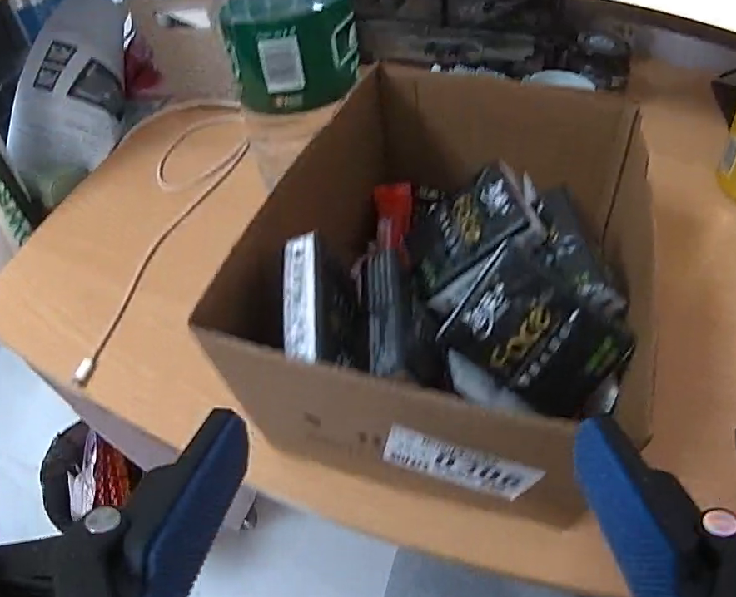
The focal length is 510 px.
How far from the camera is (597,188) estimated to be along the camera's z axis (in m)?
0.281

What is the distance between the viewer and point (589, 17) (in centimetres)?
40.5

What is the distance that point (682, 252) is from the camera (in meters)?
0.288

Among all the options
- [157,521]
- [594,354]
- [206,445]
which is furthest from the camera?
[594,354]

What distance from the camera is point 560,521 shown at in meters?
0.201

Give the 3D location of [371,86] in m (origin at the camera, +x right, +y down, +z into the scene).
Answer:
(0.001, -0.122, 0.278)

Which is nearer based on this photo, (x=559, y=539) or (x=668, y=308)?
(x=559, y=539)

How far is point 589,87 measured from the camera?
39.0 centimetres

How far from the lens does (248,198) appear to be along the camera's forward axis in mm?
382

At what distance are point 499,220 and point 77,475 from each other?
899mm

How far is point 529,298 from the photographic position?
6.75 inches

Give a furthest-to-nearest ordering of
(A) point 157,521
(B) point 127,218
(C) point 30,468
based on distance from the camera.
1. (C) point 30,468
2. (B) point 127,218
3. (A) point 157,521

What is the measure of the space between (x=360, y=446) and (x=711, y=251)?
26.4 cm

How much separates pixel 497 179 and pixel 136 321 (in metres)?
0.247

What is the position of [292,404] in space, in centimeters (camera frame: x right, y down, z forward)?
(-2.9, 4.0, 19.1)

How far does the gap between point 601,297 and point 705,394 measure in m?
0.117

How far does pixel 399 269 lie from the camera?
0.715ft

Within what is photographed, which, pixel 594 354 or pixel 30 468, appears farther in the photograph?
pixel 30 468

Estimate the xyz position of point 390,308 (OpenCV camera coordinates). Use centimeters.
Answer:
(0.9, 0.4, 20.5)

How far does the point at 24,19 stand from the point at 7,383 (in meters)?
1.087

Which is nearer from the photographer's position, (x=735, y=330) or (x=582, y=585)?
(x=582, y=585)

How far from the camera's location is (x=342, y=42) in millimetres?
285

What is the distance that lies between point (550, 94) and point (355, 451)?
8.45 inches
